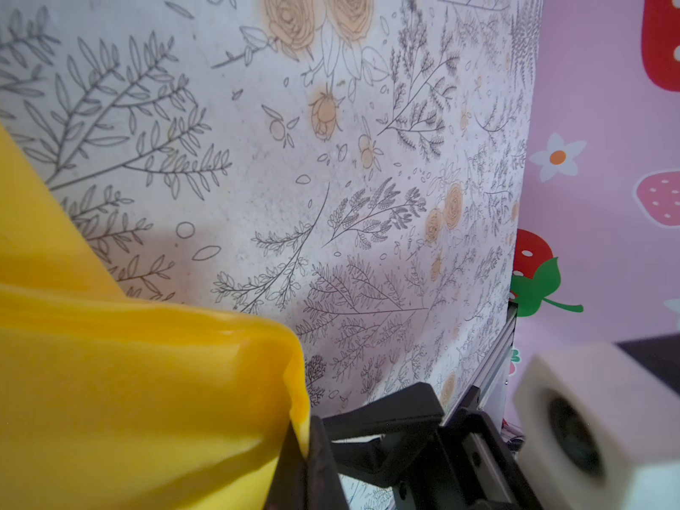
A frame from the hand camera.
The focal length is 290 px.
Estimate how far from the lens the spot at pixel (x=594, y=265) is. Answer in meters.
approx. 0.48 m
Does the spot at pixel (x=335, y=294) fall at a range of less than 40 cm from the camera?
yes
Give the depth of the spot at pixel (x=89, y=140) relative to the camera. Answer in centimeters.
approx. 7 cm
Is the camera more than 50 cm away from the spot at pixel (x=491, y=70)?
no
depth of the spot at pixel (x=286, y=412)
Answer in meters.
approx. 0.09 m
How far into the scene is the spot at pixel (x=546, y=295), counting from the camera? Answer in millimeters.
approx. 536 mm
